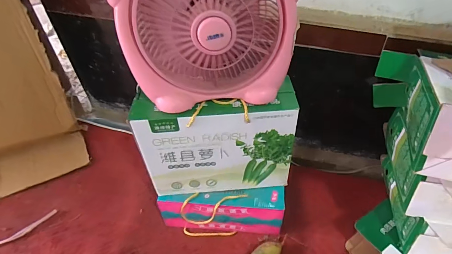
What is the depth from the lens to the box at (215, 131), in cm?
70.3
